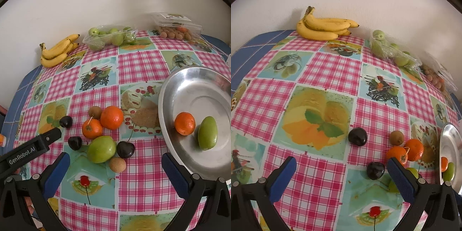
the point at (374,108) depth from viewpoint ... 8.1 inches
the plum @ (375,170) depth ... 5.2 inches
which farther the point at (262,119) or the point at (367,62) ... the point at (367,62)
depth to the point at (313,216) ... 3.9 inches
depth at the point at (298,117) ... 6.5 inches
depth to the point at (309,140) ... 6.0 inches
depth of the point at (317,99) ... 7.4 inches
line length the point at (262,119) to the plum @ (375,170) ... 7.9 inches
